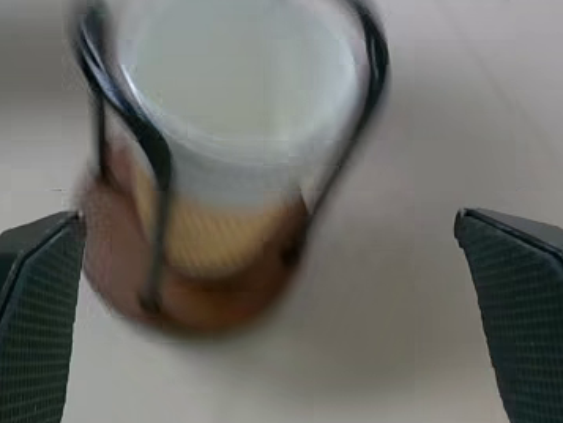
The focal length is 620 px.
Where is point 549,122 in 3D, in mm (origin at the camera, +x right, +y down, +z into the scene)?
(151, -51, 370)

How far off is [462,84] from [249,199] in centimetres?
21.6

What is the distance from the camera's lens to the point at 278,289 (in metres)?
0.273

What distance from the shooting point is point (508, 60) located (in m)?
0.388

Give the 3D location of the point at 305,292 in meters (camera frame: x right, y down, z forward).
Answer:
(0.010, 0.035, 0.280)

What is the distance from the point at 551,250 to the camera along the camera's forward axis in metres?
0.085

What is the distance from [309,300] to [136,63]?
138mm

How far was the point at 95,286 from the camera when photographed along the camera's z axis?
0.832 ft

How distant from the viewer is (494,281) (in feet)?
0.320

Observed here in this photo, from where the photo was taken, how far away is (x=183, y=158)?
6.89 inches

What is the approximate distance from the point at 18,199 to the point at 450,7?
0.948 ft

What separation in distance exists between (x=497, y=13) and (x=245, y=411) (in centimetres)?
30.0

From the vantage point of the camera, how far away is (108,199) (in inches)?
10.69

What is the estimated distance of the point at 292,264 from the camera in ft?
0.917

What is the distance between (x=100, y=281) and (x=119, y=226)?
26mm

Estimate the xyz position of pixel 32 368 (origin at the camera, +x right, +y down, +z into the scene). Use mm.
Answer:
(-30, 19, 73)

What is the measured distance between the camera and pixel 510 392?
9.3 centimetres

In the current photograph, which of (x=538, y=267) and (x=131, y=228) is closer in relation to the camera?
(x=538, y=267)

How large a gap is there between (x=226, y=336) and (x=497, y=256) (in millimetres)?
182
